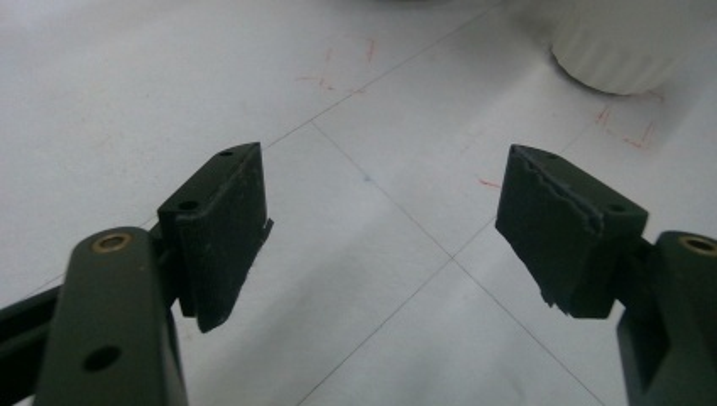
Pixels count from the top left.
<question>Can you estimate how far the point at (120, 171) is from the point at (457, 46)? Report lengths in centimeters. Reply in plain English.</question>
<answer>The vector from the point at (457, 46) to the point at (120, 171) has a length of 18.6cm.</answer>
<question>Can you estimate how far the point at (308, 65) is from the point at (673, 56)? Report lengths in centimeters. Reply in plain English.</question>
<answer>The vector from the point at (673, 56) to the point at (308, 65) has a length of 17.5cm.</answer>
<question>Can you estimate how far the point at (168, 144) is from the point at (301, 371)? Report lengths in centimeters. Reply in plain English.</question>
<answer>The vector from the point at (301, 371) to the point at (168, 144) has a length of 11.7cm.</answer>
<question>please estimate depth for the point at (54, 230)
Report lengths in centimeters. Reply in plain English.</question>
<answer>The estimated depth of the point at (54, 230) from the camera is 14.6cm.</answer>
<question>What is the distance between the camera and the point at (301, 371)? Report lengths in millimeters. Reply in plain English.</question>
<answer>Seen from the camera, the point at (301, 371) lies at a depth of 127mm.</answer>
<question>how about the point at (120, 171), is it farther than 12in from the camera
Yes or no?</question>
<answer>no</answer>
